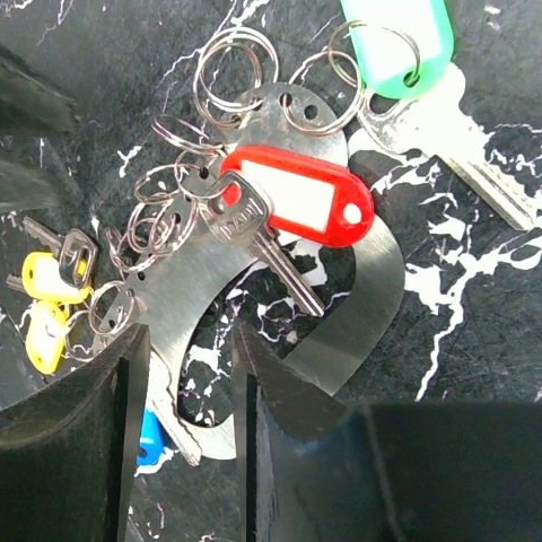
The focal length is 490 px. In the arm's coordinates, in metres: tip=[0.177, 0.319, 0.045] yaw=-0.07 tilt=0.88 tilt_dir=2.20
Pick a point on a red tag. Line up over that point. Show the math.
Red tag: at (320, 197)
Where the gripper would land: (241, 310)
Offset right in the picture ≈ 0.031 m
Offset up in the picture ≈ 0.041 m
Picture right, in the arm's axes = (cos(yaw), sin(yaw)) = (cos(-0.07), sin(-0.07)) = (0.998, -0.070)
Picture up, in the arm's axes = (-sin(yaw), cos(yaw)) = (0.070, 0.998)
Move = offset right · picture right + offset up · picture up = 0.031 · (0.998, -0.070) + 0.041 · (0.070, 0.998) = (0.034, 0.039) m
New position = tip + move = (0.177, 0.319) + (0.034, 0.039) = (0.211, 0.358) m
Distance to move = √(0.034² + 0.039²) = 0.052 m
Already lined up (within 0.02 m)? 0.052 ≥ 0.02, so no
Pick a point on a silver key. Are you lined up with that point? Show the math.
Silver key: at (426, 124)
Where the gripper would land: (241, 310)
Offset right in the picture ≈ 0.057 m
Offset up in the picture ≈ 0.060 m
Picture right, in the arm's axes = (cos(yaw), sin(yaw)) = (cos(-0.07), sin(-0.07)) = (0.998, -0.070)
Picture up, in the arm's axes = (-sin(yaw), cos(yaw)) = (0.070, 0.998)
Move = offset right · picture right + offset up · picture up = 0.057 · (0.998, -0.070) + 0.060 · (0.070, 0.998) = (0.061, 0.056) m
New position = tip + move = (0.177, 0.319) + (0.061, 0.056) = (0.238, 0.375) m
Distance to move = √(0.061² + 0.056²) = 0.083 m
Lined up (within 0.02 m)? 0.083 ≥ 0.02, so no
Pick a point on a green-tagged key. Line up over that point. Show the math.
Green-tagged key: at (403, 22)
Where the gripper would land: (241, 310)
Offset right in the picture ≈ 0.050 m
Offset up in the picture ≈ 0.085 m
Picture right, in the arm's axes = (cos(yaw), sin(yaw)) = (cos(-0.07), sin(-0.07)) = (0.998, -0.070)
Picture up, in the arm's axes = (-sin(yaw), cos(yaw)) = (0.070, 0.998)
Move = offset right · picture right + offset up · picture up = 0.050 · (0.998, -0.070) + 0.085 · (0.070, 0.998) = (0.056, 0.081) m
New position = tip + move = (0.177, 0.319) + (0.056, 0.081) = (0.233, 0.400) m
Distance to move = √(0.056² + 0.081²) = 0.098 m
Already lined up (within 0.02 m)? 0.098 ≥ 0.02, so no
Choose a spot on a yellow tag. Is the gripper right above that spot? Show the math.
Yellow tag: at (44, 285)
Where the gripper would land: (241, 310)
Offset right in the picture ≈ -0.105 m
Offset up in the picture ≈ -0.005 m (measured parallel to the ground, though from here the point appears above the landing spot)
Picture right, in the arm's axes = (cos(yaw), sin(yaw)) = (cos(-0.07), sin(-0.07)) = (0.998, -0.070)
Picture up, in the arm's axes = (-sin(yaw), cos(yaw)) = (0.070, 0.998)
Move = offset right · picture right + offset up · picture up = -0.105 · (0.998, -0.070) + (-0.005) · (0.070, 0.998) = (-0.105, 0.002) m
New position = tip + move = (0.177, 0.319) + (-0.105, 0.002) = (0.072, 0.321) m
Distance to move = √((-0.105)² + 0.002²) = 0.105 m
Lined up (within 0.02 m)? 0.105 ≥ 0.02, so no
